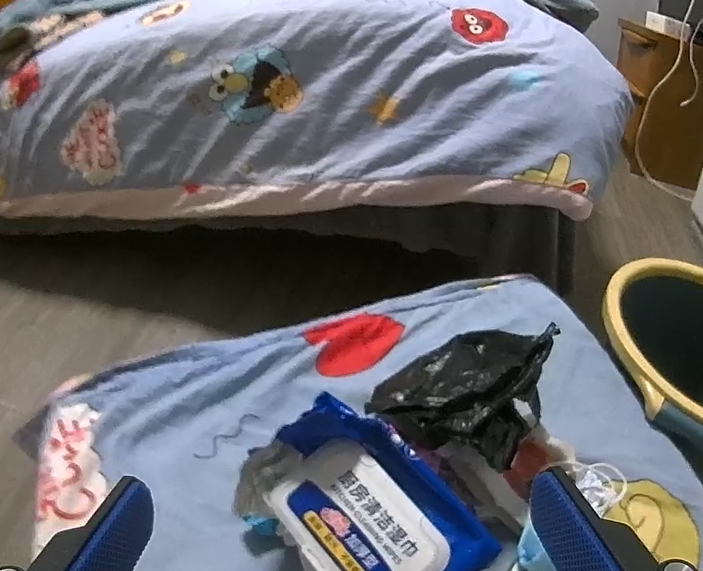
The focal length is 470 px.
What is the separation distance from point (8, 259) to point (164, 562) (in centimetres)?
114.9

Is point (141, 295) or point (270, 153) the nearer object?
point (270, 153)

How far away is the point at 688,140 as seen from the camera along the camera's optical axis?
3.906 ft

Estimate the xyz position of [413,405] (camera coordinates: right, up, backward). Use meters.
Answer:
(0.039, -0.075, -0.287)

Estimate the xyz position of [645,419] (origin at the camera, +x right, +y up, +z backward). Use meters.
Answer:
(0.258, -0.109, -0.343)

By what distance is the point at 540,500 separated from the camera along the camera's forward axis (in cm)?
9.9

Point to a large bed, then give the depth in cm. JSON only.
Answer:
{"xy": [252, 93], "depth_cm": 64.0}

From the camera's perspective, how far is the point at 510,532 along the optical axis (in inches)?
11.16

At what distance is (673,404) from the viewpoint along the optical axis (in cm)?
32.5

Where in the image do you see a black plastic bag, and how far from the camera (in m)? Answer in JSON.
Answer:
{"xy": [459, 392], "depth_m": 0.278}

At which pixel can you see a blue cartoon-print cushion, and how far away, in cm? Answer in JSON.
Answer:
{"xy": [221, 454], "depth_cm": 34.1}

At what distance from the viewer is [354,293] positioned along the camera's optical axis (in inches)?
33.75

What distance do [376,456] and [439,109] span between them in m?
0.436

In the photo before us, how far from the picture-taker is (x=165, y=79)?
2.201ft

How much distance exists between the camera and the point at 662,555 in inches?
9.77

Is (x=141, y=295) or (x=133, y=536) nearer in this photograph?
(x=133, y=536)

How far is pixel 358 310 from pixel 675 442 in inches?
12.71

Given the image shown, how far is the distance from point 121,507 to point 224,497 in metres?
0.252

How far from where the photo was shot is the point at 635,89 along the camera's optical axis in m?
1.294

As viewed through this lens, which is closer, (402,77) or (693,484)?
(693,484)
